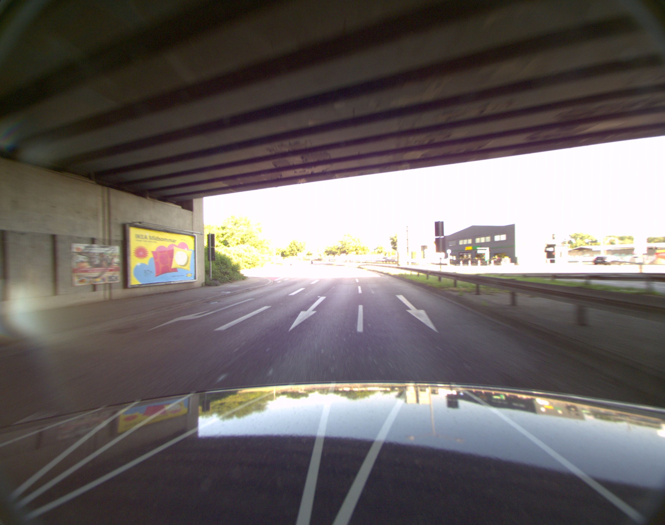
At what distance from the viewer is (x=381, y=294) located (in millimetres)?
11212

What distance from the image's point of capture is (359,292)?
12065 mm

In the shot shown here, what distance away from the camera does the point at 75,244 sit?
8218 millimetres

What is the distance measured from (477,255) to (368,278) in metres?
45.7

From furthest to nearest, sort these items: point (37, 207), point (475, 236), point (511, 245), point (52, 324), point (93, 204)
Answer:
1. point (475, 236)
2. point (511, 245)
3. point (93, 204)
4. point (37, 207)
5. point (52, 324)

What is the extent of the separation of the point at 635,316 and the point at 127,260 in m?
14.4

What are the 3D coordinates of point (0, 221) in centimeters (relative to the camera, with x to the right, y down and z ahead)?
(-937, -124, 657)

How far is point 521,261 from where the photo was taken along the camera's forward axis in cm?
4018

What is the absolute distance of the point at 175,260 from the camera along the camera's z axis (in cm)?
1212

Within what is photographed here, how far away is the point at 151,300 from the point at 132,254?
2101 mm

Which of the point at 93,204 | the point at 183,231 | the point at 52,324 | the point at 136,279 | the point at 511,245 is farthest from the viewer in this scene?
the point at 511,245

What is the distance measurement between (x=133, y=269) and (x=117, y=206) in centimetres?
264

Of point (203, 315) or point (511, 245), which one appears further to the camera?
point (511, 245)

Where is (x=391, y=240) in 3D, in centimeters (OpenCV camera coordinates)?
(1458, -636, 5913)

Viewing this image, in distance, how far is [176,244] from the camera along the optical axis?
12.3 meters

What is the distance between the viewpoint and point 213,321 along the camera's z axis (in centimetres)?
703

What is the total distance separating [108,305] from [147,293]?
1934mm

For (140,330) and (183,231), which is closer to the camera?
(140,330)

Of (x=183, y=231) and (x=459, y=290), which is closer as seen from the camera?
(x=459, y=290)

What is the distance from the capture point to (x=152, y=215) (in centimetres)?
1105

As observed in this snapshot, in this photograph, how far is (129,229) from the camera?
9.85 m

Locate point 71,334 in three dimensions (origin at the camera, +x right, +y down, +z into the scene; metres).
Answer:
(-6.23, 1.64, 5.55)

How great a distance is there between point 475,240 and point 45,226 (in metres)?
57.1
